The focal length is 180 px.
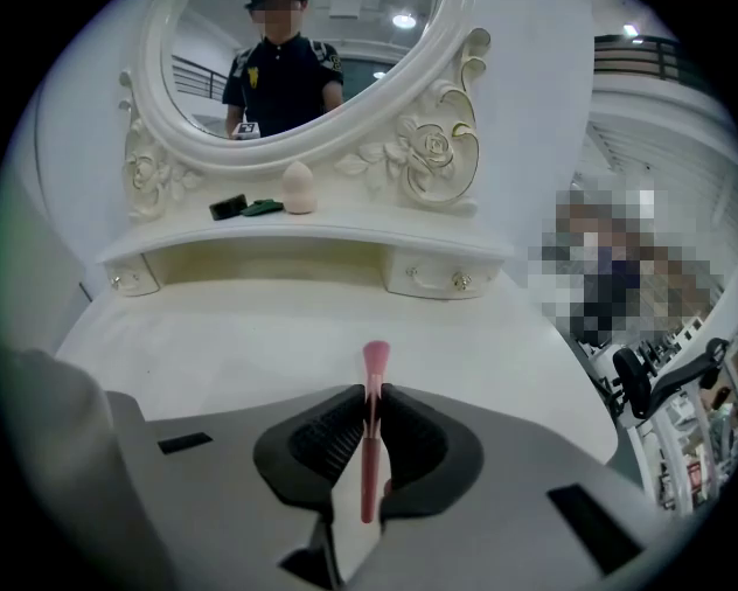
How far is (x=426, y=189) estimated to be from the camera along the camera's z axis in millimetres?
247

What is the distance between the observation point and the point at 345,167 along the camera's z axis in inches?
8.79

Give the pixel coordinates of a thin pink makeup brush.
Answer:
(375, 360)

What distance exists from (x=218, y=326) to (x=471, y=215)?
41.7 cm

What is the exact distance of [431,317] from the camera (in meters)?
0.213

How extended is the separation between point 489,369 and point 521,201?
0.364 m

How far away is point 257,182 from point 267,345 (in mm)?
239

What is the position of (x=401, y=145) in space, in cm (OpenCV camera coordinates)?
(4.5, -21.6, 20.6)

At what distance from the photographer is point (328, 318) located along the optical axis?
0.197 m

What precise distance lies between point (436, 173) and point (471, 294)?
0.192 metres

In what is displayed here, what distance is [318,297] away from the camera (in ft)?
0.726

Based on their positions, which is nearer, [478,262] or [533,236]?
[478,262]

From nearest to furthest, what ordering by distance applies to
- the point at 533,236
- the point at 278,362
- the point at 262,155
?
the point at 278,362 < the point at 262,155 < the point at 533,236

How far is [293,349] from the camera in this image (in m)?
0.162

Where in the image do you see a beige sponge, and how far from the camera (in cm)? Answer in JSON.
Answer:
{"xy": [300, 187], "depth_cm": 17.1}

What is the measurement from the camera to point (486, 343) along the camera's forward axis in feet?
0.608

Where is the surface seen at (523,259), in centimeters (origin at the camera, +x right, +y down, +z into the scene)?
(43.3, -10.2, 39.2)

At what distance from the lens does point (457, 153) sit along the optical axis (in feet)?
0.678

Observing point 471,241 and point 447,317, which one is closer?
point 471,241
